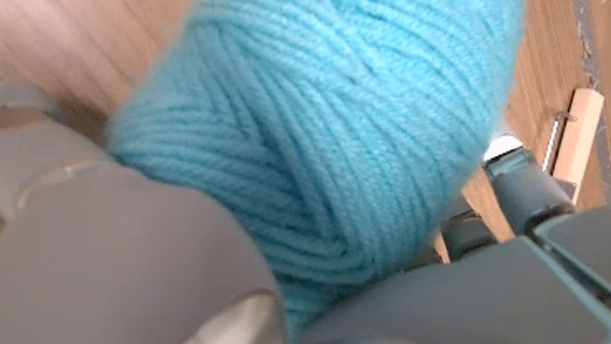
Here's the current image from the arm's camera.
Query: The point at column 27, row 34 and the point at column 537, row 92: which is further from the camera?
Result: the point at column 537, row 92
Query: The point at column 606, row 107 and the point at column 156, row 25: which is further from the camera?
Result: the point at column 606, row 107
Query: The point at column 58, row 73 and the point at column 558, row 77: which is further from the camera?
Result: the point at column 558, row 77
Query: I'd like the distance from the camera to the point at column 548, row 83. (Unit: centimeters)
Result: about 25.6 centimetres
